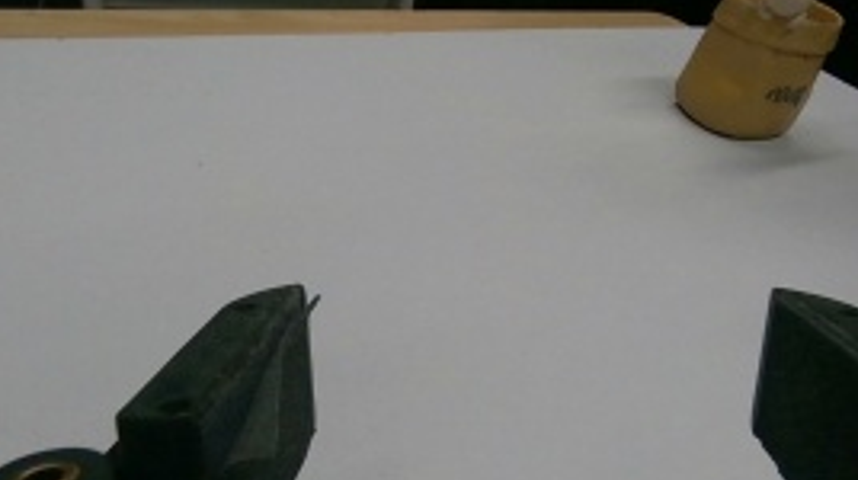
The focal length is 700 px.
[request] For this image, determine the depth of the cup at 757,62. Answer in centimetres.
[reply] 42.1
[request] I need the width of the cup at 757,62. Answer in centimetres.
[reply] 7.3
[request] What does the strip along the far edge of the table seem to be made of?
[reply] It seems to be made of light-coloured wood.
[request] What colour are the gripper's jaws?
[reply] Very dark, nearly black
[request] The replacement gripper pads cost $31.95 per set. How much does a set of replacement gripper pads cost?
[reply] $31.95
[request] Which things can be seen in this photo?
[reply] A white tabletop with a pale brown edge, a tan cup-like container with dark markings, and two dark gripper jaws are in view.
